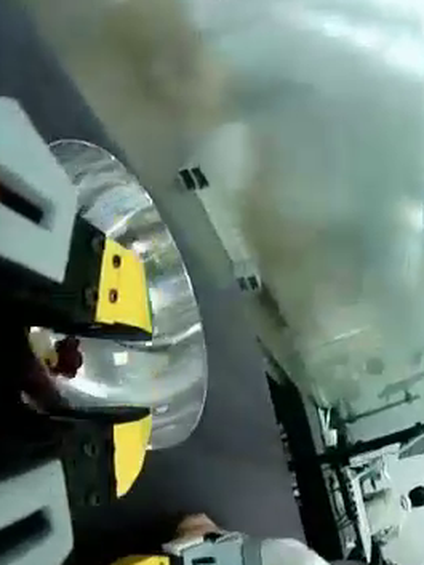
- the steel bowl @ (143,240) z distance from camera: 27.9 centimeters
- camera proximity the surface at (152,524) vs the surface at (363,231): The surface at (152,524)
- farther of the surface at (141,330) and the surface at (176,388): The surface at (176,388)
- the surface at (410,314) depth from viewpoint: 101.8 centimeters
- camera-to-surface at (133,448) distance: 9.7 centimeters
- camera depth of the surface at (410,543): 208.8 centimeters
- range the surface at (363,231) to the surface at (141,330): 74.0 centimeters
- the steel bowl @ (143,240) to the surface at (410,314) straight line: 104.8 centimeters
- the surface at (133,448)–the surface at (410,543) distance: 362.4 centimeters
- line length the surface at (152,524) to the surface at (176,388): 13.2 centimeters
